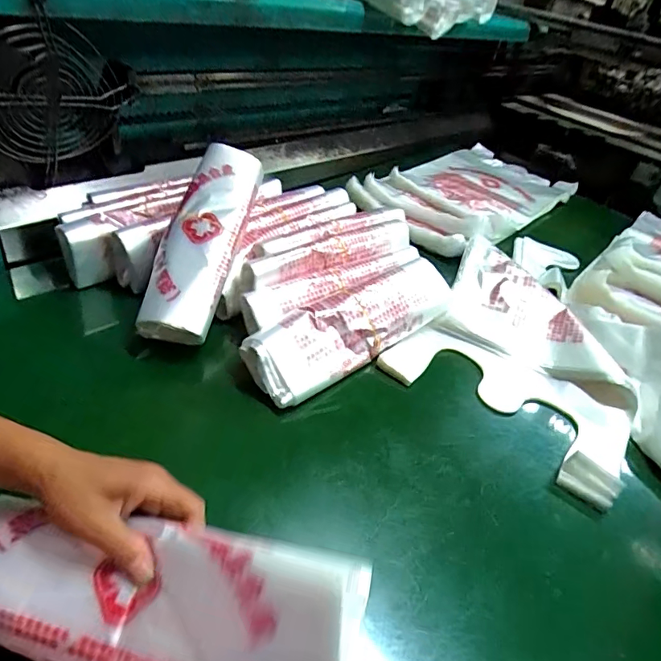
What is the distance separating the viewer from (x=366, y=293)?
61.8 centimetres

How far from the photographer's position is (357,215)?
2.463 ft

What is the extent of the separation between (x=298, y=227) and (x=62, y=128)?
0.322 metres

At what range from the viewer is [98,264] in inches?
24.70

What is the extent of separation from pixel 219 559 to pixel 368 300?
0.388 metres

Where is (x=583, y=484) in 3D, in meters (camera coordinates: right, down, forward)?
(0.270, 0.164, 0.500)

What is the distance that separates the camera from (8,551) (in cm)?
33.1

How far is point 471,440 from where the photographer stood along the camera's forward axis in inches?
21.04

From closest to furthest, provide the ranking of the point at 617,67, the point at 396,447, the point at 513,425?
the point at 396,447, the point at 513,425, the point at 617,67

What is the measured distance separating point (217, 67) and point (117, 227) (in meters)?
0.295

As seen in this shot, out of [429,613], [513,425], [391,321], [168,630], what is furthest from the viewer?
[391,321]

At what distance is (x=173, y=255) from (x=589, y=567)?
1.820 feet

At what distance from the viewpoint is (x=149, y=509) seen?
0.330 metres

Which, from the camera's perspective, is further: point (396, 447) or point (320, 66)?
point (320, 66)

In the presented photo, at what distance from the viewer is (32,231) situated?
2.212 ft

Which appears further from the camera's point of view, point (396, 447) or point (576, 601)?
point (396, 447)

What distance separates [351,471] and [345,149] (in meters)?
0.754

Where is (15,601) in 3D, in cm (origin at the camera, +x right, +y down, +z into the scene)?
(-20.9, 18.0, 31.1)

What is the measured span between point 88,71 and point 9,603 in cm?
57.2

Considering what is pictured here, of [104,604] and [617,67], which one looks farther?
[617,67]

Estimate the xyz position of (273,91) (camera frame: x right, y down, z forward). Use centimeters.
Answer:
(-9.9, -41.0, 80.4)

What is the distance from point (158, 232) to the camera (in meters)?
0.628

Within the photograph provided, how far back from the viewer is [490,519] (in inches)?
18.30
